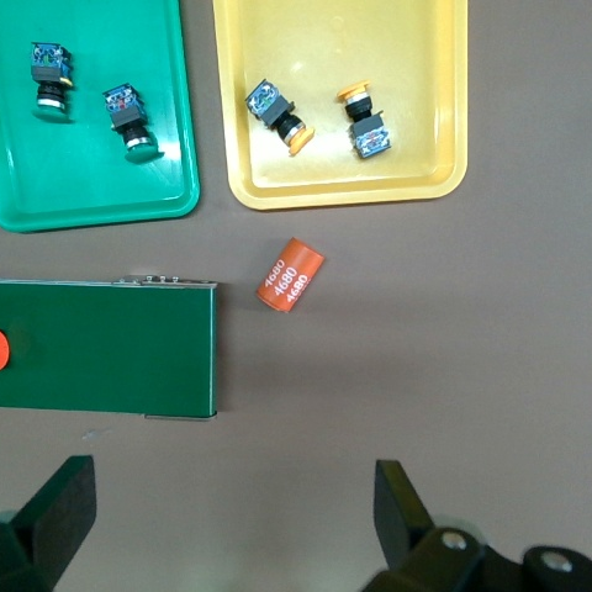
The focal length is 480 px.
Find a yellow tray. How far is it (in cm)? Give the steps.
Location: (312, 46)
Opposite edges: (222, 104), (466, 104)
Size in the image = 466 - 222 = 244 px
Actual size ~ 26.6 cm
Distance = focal length * actual size / size in the image = 480 * 26.6 / 244 = 52.3 cm
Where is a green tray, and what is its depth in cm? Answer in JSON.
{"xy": [54, 175], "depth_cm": 57.4}
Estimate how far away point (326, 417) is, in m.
0.606
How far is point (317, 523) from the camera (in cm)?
63.4
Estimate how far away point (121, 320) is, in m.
0.529
